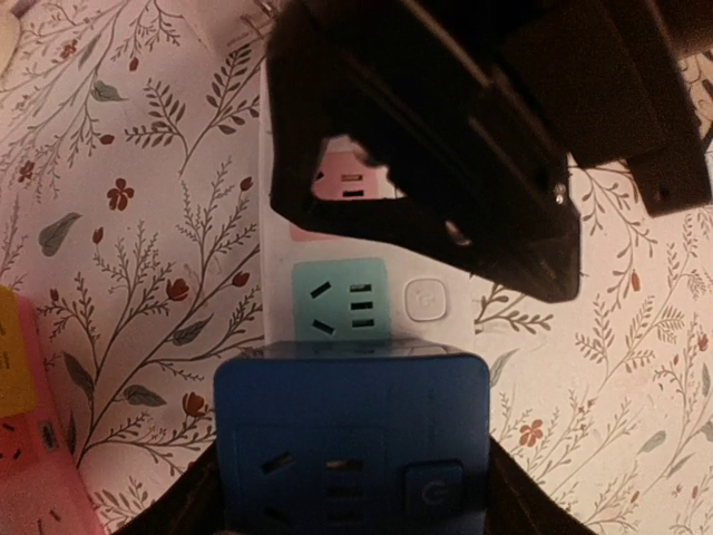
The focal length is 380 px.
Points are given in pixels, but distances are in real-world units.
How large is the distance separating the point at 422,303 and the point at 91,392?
0.164 metres

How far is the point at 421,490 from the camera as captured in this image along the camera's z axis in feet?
0.223

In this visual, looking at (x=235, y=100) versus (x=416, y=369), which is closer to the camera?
(x=416, y=369)

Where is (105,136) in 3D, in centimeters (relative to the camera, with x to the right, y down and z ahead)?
(-13.7, -6.9, 17.1)

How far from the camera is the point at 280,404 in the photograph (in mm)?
71

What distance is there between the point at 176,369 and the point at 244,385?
106mm

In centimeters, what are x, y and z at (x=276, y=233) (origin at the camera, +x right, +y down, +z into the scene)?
(-2.8, -1.1, 13.7)

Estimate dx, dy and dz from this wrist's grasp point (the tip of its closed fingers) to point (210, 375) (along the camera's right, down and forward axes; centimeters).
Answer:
(-6.4, -0.2, 6.3)

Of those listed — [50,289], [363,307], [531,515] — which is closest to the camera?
[531,515]

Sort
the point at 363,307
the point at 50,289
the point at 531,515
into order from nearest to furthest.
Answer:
the point at 531,515, the point at 363,307, the point at 50,289

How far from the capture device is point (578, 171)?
0.590 ft

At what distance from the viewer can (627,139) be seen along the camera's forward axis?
0.042 metres

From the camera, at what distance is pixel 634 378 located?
0.539 feet

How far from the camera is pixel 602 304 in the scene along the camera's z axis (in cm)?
16.9

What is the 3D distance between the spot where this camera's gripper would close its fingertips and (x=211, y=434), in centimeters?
9.1

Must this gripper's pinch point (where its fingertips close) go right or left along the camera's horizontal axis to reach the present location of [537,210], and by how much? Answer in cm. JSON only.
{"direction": "right", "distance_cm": 2.3}

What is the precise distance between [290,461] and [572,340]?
0.156 meters

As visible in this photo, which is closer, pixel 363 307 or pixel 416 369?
pixel 416 369

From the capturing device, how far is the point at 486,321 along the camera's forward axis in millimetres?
166

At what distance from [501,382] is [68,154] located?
259mm

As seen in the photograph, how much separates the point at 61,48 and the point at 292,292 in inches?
9.59

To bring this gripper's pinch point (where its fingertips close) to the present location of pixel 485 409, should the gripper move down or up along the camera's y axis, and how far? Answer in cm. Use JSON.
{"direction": "up", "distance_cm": 2.1}

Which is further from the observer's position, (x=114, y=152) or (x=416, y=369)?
(x=114, y=152)

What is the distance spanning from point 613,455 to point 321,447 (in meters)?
0.187

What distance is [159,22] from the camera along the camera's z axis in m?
0.183

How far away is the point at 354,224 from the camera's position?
94 millimetres

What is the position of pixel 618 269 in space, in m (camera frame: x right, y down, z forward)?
(0.145, 0.004, 0.173)
